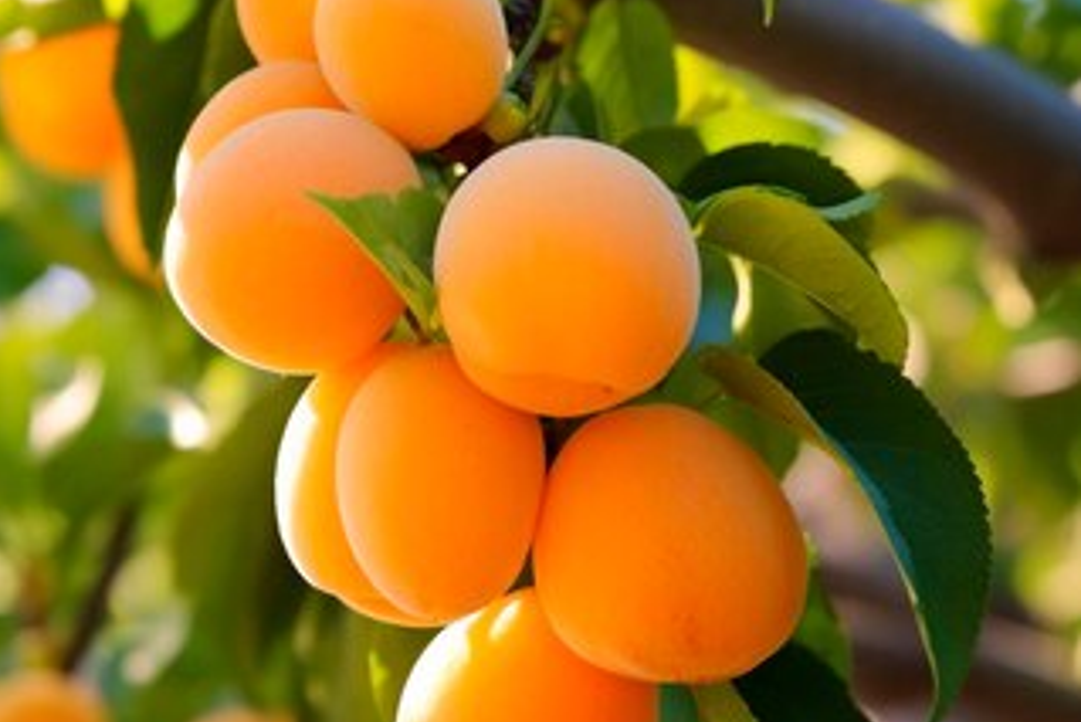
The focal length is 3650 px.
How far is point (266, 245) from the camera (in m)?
0.600
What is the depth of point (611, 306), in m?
0.580
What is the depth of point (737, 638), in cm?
59.2
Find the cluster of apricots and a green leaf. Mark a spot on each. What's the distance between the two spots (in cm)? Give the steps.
Cluster of apricots: at (472, 388), depth ≈ 60.0 cm
Green leaf: at (889, 479), depth ≈ 61.6 cm
Gap in the image plane ≈ 7.3 cm
Depth gap = 61.6 − 60.0 = 1.6 cm
Total distance = √(gap in the image plane² + depth gap²) = √(7.3² + 1.6²) = 7.5 cm
